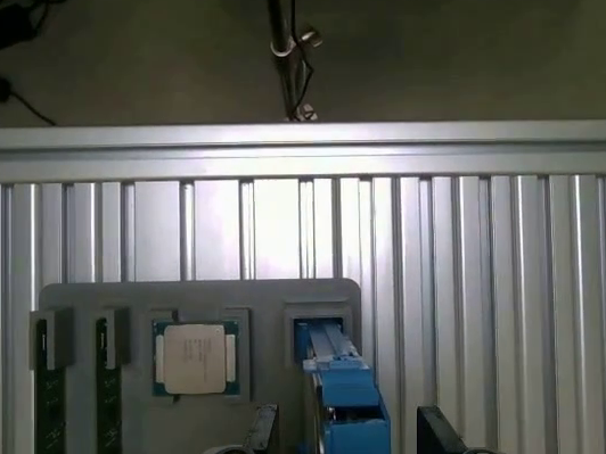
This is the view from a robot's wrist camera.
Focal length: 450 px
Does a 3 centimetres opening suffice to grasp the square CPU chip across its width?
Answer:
No.
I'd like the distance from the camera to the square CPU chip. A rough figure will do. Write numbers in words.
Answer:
Twenty-seven centimetres.
